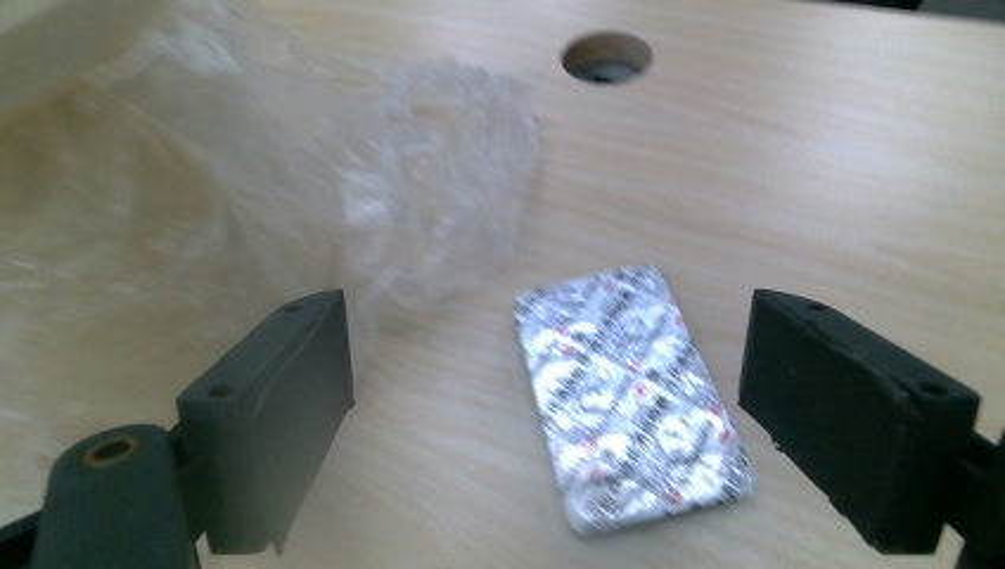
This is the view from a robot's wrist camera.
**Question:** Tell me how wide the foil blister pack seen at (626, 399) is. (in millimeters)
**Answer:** 57 mm.

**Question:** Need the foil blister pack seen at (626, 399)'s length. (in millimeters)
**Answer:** 86 mm.

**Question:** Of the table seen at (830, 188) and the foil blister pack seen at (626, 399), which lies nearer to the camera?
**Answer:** The foil blister pack.

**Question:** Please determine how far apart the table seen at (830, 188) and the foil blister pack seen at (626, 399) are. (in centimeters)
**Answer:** 13.6 cm.

